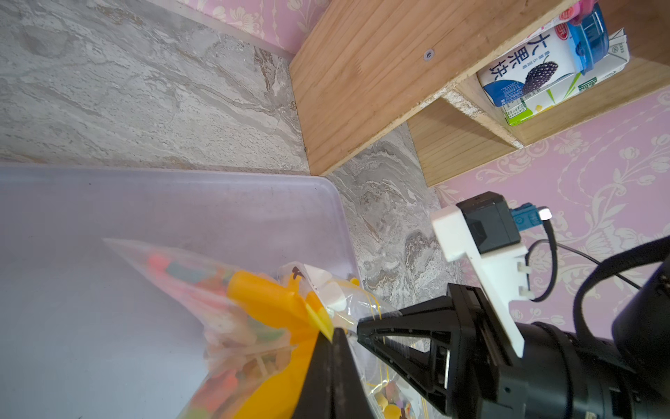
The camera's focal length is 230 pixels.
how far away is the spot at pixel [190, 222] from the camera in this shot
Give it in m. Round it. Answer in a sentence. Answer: Seen from the camera, the spot at pixel [190, 222] lies at a depth of 0.23 meters.
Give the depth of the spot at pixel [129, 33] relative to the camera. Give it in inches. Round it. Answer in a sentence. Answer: The estimated depth of the spot at pixel [129, 33] from the camera is 10 inches.
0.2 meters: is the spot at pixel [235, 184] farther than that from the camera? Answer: Yep.
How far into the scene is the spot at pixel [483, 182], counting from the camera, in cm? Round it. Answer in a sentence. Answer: From the viewpoint of this photo, the spot at pixel [483, 182] is 63 centimeters away.
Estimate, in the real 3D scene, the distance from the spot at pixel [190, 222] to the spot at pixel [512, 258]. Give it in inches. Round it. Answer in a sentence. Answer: Measured in 3D, the distance from the spot at pixel [190, 222] to the spot at pixel [512, 258] is 11 inches.
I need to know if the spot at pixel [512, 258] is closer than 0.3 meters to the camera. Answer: Yep.
